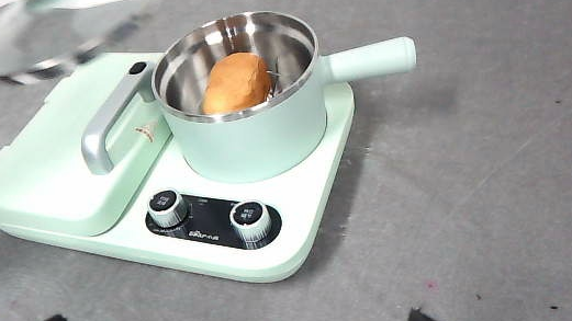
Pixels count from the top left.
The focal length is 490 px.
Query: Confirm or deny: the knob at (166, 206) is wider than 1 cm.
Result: Yep
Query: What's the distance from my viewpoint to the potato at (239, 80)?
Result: About 44.0 cm
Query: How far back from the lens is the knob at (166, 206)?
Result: About 44.9 cm
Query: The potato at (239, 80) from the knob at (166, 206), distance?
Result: About 13.1 cm
